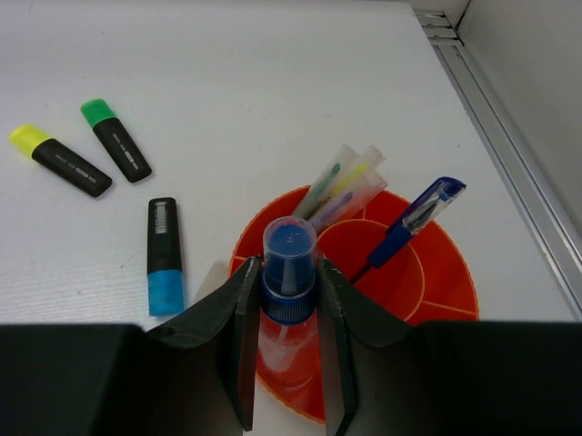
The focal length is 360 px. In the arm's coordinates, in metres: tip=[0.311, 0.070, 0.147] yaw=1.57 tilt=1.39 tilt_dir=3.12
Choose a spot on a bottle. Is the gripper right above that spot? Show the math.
Bottle: pixel (287, 358)
Going straight down, the gripper lands at: (288, 266)
Offset right in the image ≈ 0.002 m
Offset up in the image ≈ -0.032 m
Image right, in the arm's axes = (cos(yaw), sin(yaw)) = (cos(1.57), sin(1.57)) = (0.001, 1.000)
Image up, in the arm's axes = (-sin(yaw), cos(yaw)) = (-1.000, 0.001)
Move = offset right × image right + offset up × image up = 0.002 × (0.001, 1.000) + (-0.032) × (-1.000, 0.001) = (0.032, 0.002) m
New position = tip + move = (0.311, 0.070) + (0.032, 0.002) = (0.343, 0.072) m
Length of the move = √(0.032² + 0.002²) = 0.032 m
Lined up (within 0.02 m)? 0.032 ≥ 0.02, so no
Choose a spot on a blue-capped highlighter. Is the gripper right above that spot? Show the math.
Blue-capped highlighter: pixel (165, 254)
Going straight down, the gripper lands at: (288, 266)
Offset right in the image ≈ -0.087 m
Offset up in the image ≈ 0.062 m
Image right, in the arm's axes = (cos(yaw), sin(yaw)) = (cos(1.57), sin(1.57)) = (0.001, 1.000)
Image up, in the arm's axes = (-sin(yaw), cos(yaw)) = (-1.000, 0.001)
Move = offset right × image right + offset up × image up = -0.087 × (0.001, 1.000) + 0.062 × (-1.000, 0.001) = (-0.062, -0.087) m
New position = tip + move = (0.311, 0.070) + (-0.062, -0.087) = (0.249, -0.017) m
Length of the move = √((-0.062)² + (-0.087)²) = 0.107 m
Lined up (within 0.02 m)? 0.107 ≥ 0.02, so no
